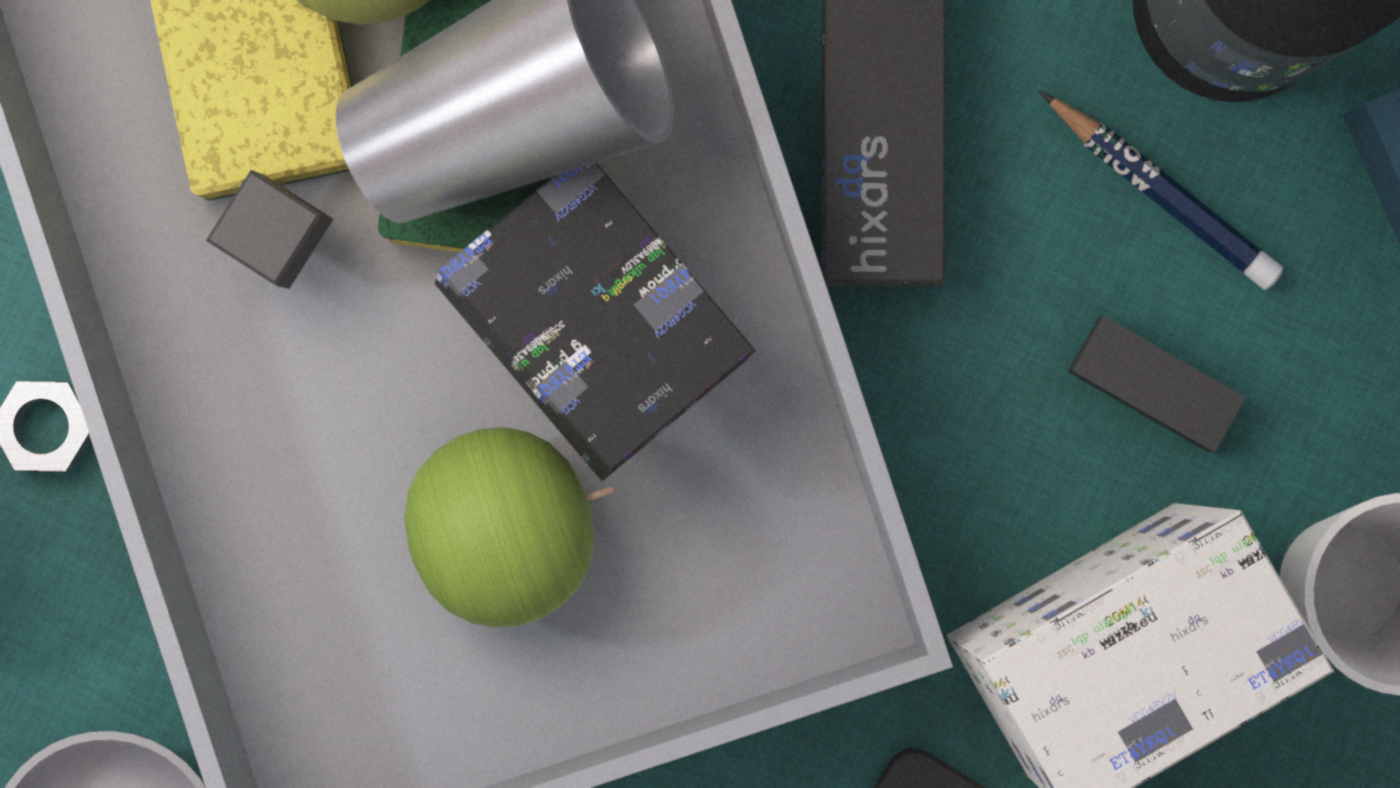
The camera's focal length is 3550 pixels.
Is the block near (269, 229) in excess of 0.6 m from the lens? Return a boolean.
true
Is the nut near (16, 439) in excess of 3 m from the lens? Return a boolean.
false
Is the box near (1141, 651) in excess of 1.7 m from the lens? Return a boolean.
false
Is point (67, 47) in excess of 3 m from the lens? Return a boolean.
false
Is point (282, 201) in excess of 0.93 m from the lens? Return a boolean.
true
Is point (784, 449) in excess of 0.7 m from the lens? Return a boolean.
true
